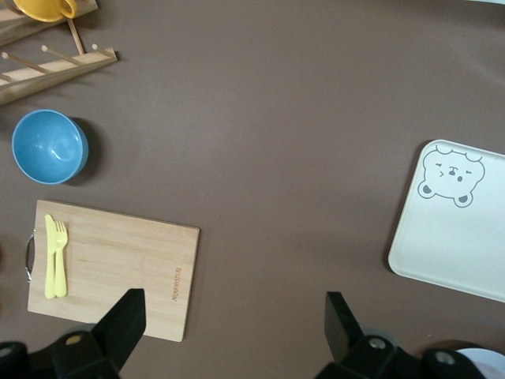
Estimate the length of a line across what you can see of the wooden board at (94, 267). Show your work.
Physical span: about 32.4 cm
Edge pixels: (35, 257), (190, 285)
Apparent span = sqrt((190 - 35)^2 + (285 - 257)^2) = 158 px
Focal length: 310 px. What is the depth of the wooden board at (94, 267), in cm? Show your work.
Distance = focal length * physical span / apparent span = 310 * 32.4 / 158 = 63.6 cm
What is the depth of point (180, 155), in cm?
59.2
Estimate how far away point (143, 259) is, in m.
0.604
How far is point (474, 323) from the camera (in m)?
0.593
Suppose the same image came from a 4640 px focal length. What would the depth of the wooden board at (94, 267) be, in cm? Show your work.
Distance = focal length * physical span / apparent span = 4640 * 32.4 / 158 = 951.5 cm
